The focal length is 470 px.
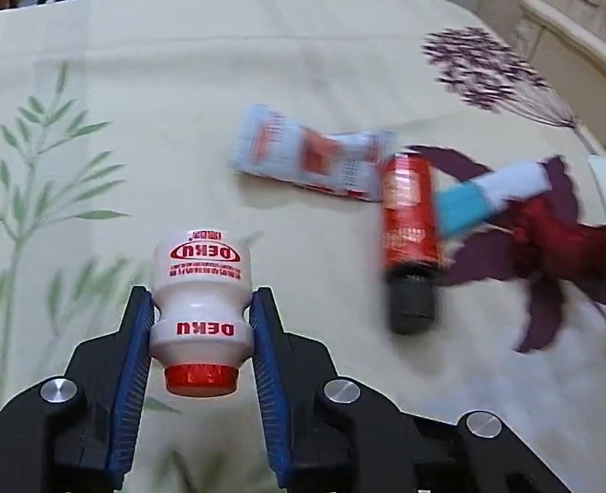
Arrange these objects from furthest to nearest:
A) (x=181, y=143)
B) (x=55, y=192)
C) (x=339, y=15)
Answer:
(x=339, y=15) → (x=181, y=143) → (x=55, y=192)

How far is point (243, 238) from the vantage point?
181 millimetres

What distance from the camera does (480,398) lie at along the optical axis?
0.159 meters

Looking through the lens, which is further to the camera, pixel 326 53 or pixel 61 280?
pixel 326 53

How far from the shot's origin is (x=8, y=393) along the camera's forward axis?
126 millimetres

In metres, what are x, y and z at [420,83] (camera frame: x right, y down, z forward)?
(0.075, -0.096, 0.269)

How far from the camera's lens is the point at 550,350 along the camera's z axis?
17.5cm

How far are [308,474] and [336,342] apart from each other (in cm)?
9.5

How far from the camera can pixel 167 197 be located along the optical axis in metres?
0.186

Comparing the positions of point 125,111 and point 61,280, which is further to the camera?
point 125,111

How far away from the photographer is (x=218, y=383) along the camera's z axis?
102 mm

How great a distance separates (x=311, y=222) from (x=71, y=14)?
0.228 metres

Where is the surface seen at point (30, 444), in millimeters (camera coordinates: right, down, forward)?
(-39, 32, 58)

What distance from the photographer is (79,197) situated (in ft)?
0.583

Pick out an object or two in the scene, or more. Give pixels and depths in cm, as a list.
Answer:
- small white bottle [200, 305]: 10.4 cm

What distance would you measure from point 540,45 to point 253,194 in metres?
0.896

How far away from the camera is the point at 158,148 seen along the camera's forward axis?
0.662ft
